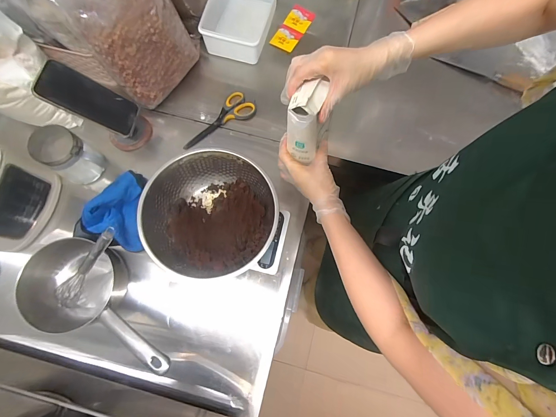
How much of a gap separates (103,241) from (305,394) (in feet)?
3.744

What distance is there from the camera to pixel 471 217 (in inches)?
9.54

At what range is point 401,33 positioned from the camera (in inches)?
15.28

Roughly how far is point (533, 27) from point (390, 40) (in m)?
0.170

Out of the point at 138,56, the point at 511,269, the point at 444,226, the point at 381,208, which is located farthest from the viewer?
the point at 138,56

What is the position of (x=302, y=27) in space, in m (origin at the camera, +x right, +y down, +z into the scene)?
(0.067, -0.488, 0.751)

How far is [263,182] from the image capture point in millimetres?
529

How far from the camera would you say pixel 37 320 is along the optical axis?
1.605 feet

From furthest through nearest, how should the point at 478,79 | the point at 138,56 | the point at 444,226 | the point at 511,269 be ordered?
the point at 478,79
the point at 138,56
the point at 444,226
the point at 511,269

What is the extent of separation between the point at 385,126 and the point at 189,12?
1.776 ft

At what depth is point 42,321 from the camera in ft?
1.605

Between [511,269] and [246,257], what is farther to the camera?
[246,257]

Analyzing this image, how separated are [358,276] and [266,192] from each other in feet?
0.775

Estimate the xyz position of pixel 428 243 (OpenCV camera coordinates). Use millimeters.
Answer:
(150, 35, 277)

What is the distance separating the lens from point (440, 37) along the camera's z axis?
1.216ft

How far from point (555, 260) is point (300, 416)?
1.316 m

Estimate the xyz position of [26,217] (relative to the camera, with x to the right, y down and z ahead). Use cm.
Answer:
(-47.4, 1.7, 52.7)

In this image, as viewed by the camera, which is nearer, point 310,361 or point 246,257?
point 246,257

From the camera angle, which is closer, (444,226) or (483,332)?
(483,332)

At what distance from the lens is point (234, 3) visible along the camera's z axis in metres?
0.736

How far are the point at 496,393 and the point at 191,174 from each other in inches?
20.62

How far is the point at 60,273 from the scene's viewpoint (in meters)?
0.524

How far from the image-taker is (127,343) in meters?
0.465
